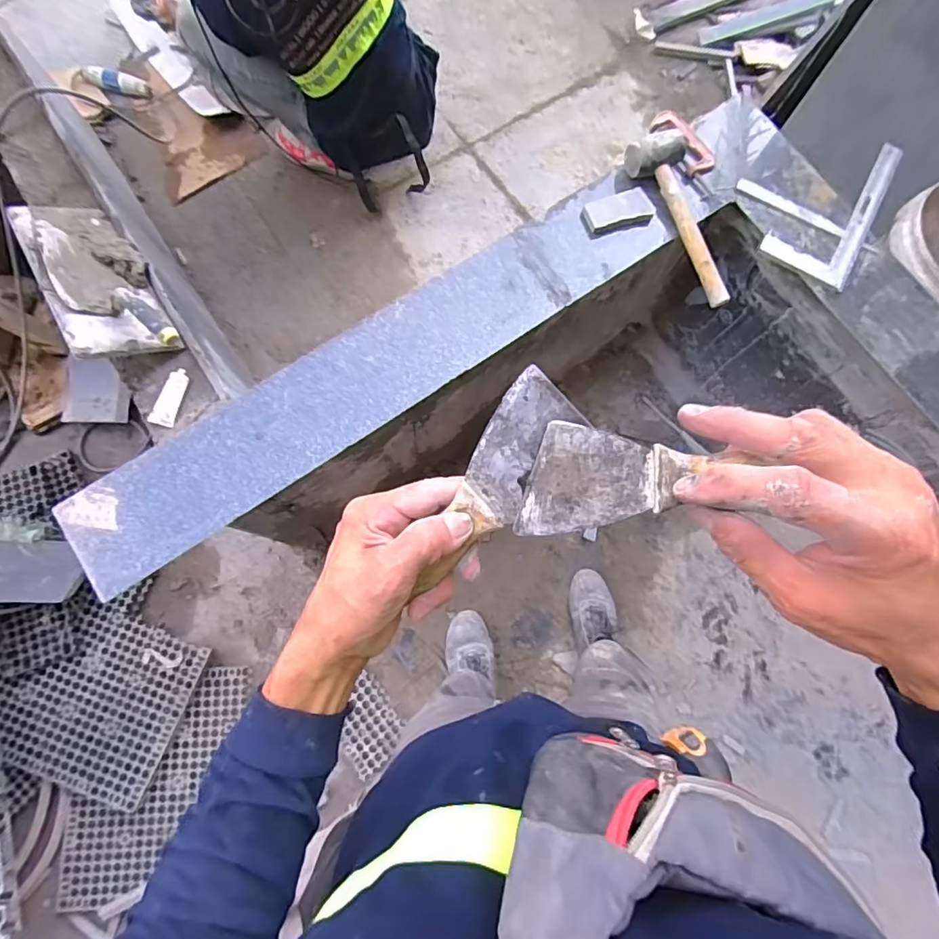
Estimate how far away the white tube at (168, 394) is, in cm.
91.1
